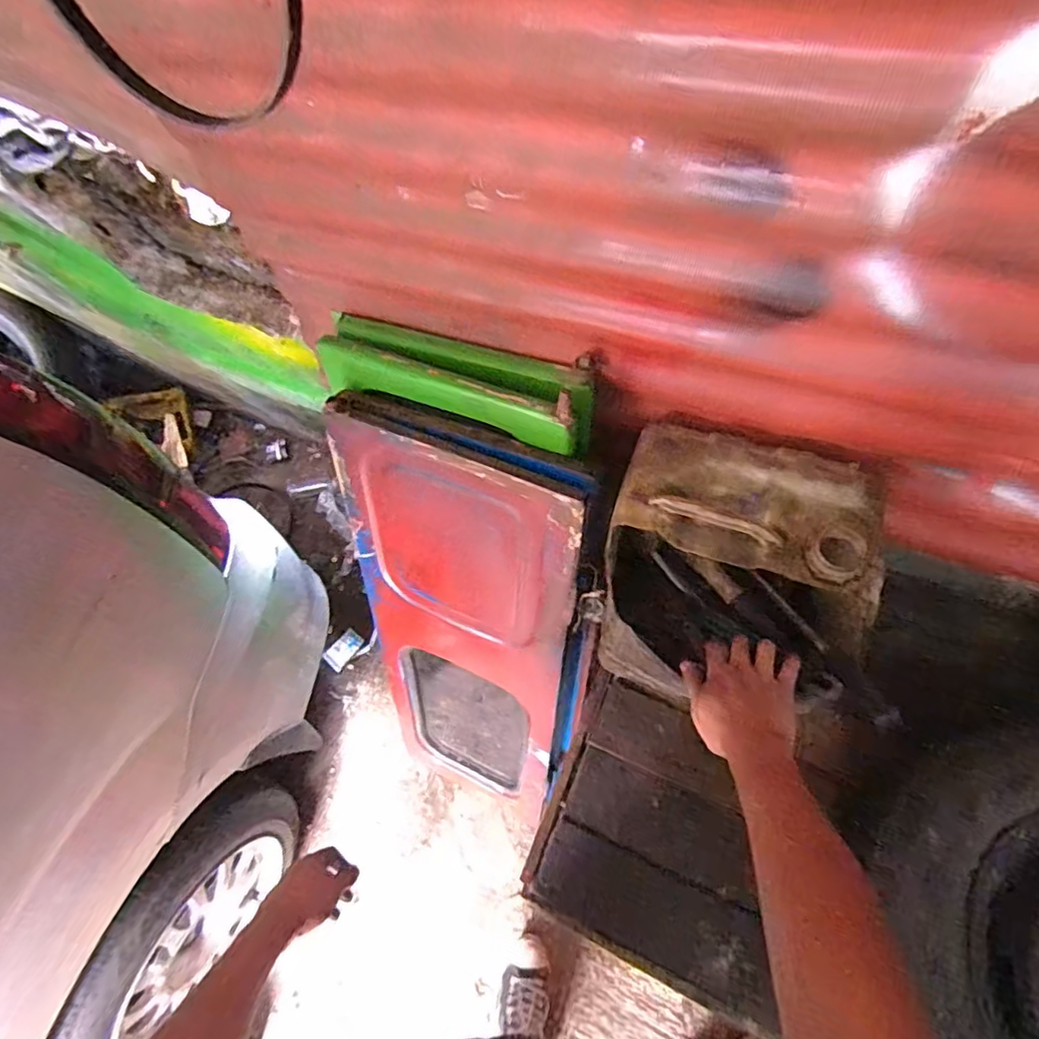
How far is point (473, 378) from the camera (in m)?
0.695
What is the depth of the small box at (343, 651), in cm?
166.0
